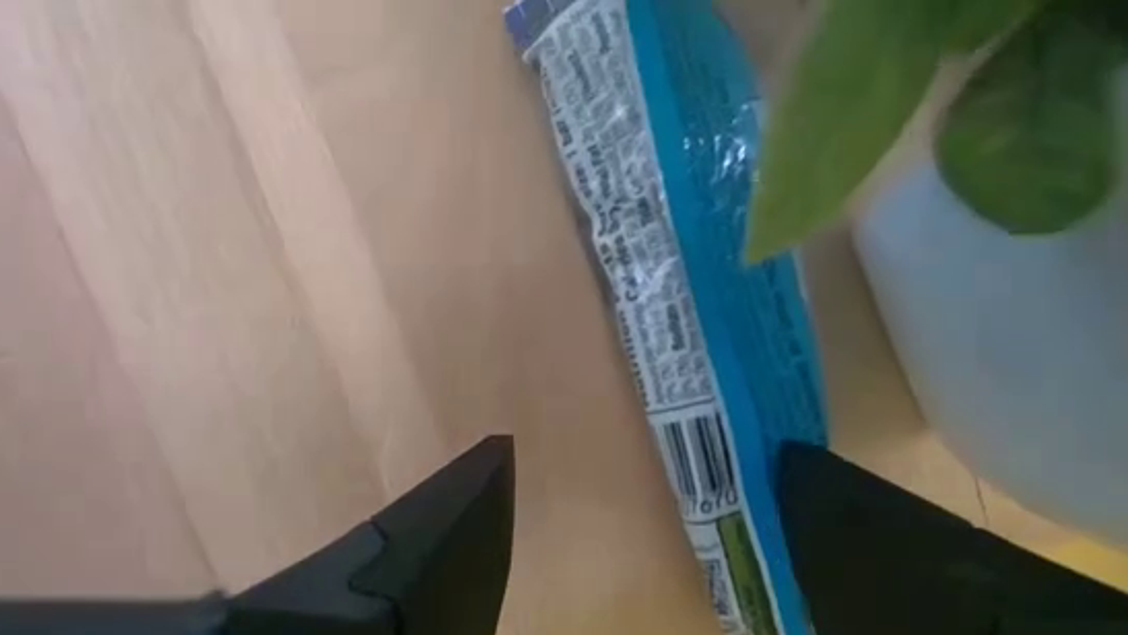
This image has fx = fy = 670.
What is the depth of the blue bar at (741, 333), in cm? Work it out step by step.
True span ≈ 3.0 cm
Edge pixels: (633, 371), (812, 309)
Apparent span = √((812 − 633)² + (371 − 309)²) = 189 px
Distance = focal length × true span ÷ apparent span = 670 × 3.0 ÷ 189 = 10.6 cm
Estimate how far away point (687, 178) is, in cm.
9.8
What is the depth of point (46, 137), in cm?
10.6
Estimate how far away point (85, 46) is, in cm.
10.6
